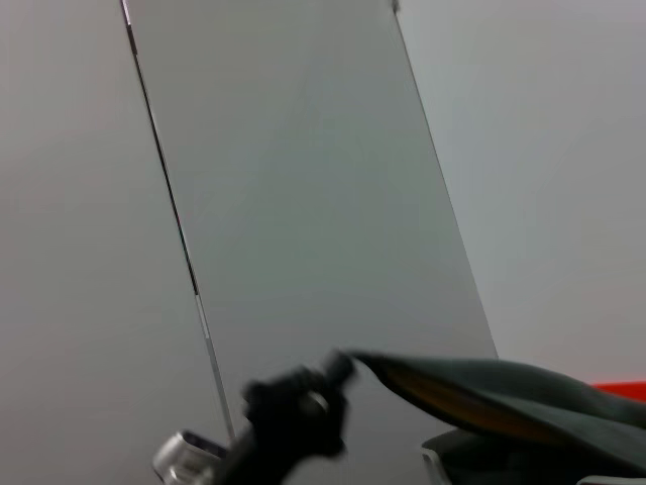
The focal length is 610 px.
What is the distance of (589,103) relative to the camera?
0.702 meters

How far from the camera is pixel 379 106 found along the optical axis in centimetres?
91.7

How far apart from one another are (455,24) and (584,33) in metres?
0.217

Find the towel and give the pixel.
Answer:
(485, 399)

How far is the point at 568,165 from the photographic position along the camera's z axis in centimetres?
73.8

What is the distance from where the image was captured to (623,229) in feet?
2.253

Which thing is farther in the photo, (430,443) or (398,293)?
(398,293)

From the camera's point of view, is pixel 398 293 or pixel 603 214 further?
pixel 398 293

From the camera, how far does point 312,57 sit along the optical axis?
898mm

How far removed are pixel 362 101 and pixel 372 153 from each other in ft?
0.264

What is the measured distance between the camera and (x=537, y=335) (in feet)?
2.682

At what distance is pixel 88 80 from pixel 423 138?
1.564ft

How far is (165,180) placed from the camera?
0.804 m

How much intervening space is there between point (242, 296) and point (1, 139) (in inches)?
14.08

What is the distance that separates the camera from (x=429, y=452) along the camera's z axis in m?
0.621

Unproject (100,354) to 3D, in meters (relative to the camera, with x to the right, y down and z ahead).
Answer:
(-0.281, 0.135, 0.756)

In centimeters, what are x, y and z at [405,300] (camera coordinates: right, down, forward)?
(10.6, 7.9, 86.1)

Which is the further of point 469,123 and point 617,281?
point 469,123
